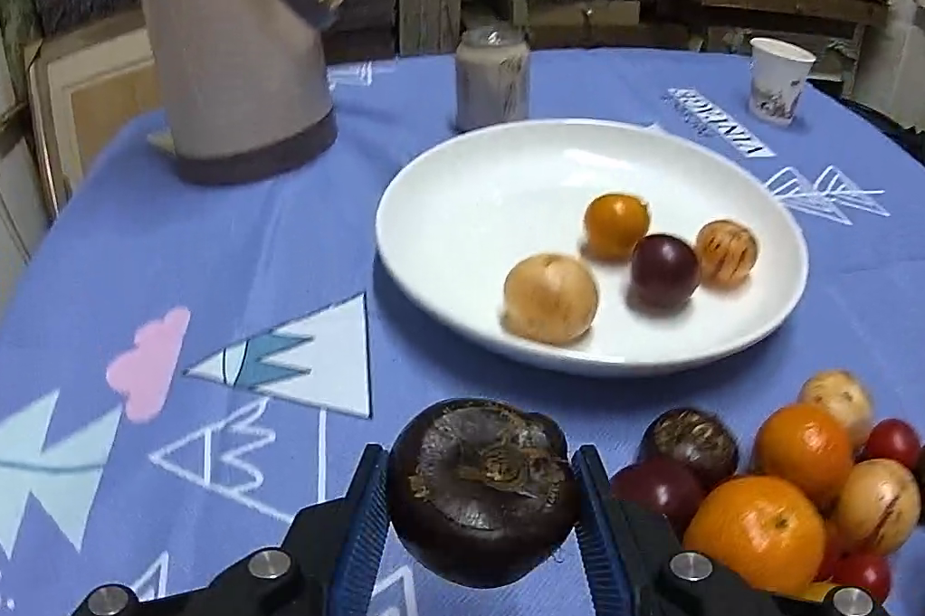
Prompt: If the wrist camera were aimed at the dark wrinkled fruit at (481, 485), which way should it pan to aim at the tan round fruit at (879, 505), left or right?
a: left
b: right
Response: b: right

Prompt: After swapping the tan round fruit at (879, 505) with the dark wrinkled fruit at (481, 485), is the dark wrinkled fruit at (481, 485) on the left or right side of the tan round fruit at (879, 505), as seen by the camera?
a: left
b: right
Response: b: right

Prompt: Which would a lidar pulse from the camera bounce back from later: the paper cup at (778, 64) or the dark wrinkled fruit at (481, 485)?
a: the paper cup
b: the dark wrinkled fruit
Response: a: the paper cup

